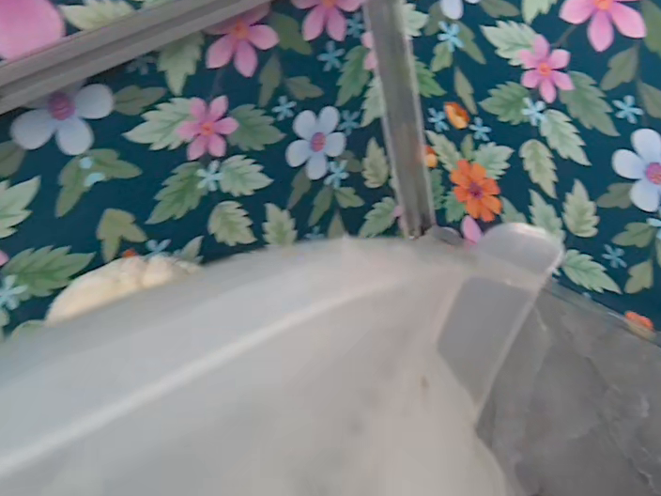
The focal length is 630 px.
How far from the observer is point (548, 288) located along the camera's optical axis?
76.6cm

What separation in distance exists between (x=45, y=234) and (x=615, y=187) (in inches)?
22.33

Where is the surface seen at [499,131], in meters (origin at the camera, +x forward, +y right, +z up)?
(0.729, 0.205, 0.132)

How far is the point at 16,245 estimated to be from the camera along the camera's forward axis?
60.7cm

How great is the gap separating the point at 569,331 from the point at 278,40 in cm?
45.2

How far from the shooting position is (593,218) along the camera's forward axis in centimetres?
68.5

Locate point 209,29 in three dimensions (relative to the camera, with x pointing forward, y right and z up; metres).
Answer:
(0.648, -0.119, 0.211)

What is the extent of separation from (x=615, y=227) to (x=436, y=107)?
0.859ft

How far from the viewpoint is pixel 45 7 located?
1.785 ft

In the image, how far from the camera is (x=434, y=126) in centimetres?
81.6

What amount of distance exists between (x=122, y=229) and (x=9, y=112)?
0.151m

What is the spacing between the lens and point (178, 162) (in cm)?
67.9

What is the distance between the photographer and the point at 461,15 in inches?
26.90

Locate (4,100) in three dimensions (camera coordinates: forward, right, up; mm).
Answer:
(528, -256, 112)

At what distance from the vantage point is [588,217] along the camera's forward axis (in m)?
0.691

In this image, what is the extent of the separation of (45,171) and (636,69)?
55.0 cm

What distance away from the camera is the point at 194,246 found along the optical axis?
28.66 inches
